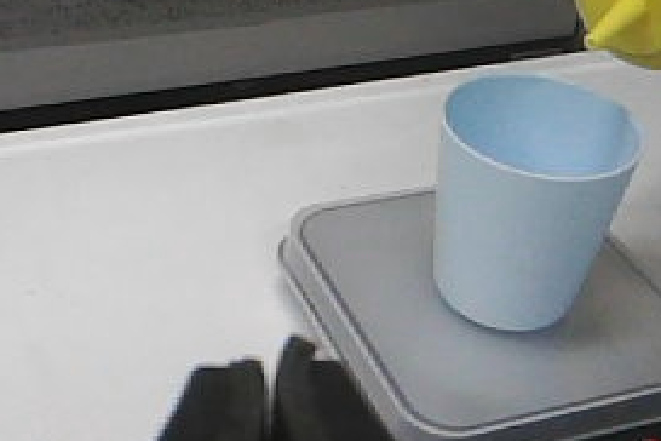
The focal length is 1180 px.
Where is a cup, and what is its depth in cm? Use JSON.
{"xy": [541, 153], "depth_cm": 48.3}
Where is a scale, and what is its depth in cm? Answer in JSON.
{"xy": [589, 439], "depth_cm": 45.0}
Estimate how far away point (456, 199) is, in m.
0.450
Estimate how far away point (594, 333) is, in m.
0.478
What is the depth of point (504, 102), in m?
0.477
